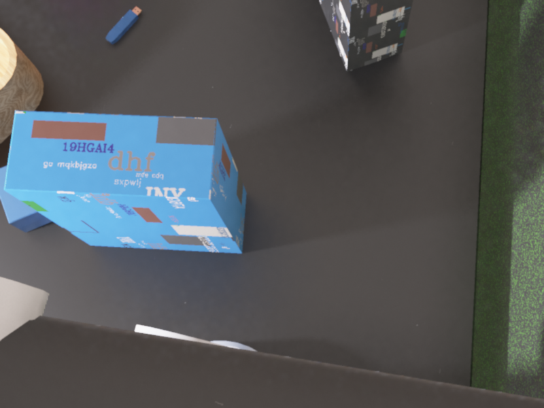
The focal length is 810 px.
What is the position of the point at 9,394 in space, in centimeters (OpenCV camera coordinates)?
(-10.5, 7.6, 32.2)

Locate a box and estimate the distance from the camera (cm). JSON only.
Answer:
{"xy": [130, 179], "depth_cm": 55.1}

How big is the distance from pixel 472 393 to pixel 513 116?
469mm

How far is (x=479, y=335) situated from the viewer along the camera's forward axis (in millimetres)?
873

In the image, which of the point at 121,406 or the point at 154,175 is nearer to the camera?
the point at 121,406

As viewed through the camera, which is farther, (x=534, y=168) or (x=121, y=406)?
(x=534, y=168)

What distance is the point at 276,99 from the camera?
781 millimetres

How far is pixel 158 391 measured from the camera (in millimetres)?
334

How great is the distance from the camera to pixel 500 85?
87.0 centimetres

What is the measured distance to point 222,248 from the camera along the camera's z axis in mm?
729

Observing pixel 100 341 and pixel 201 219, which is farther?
pixel 201 219

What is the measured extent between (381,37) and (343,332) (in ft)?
0.881

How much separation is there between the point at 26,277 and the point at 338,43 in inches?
14.49

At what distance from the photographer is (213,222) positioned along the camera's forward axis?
0.618 meters

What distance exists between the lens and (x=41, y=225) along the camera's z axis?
76.6 centimetres

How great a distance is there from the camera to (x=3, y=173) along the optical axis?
0.737m

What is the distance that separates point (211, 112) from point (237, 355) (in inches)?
17.82

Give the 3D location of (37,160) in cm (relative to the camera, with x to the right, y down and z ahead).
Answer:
(-16.2, -3.0, 55.8)

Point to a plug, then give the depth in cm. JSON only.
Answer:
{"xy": [123, 25], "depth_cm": 80.2}
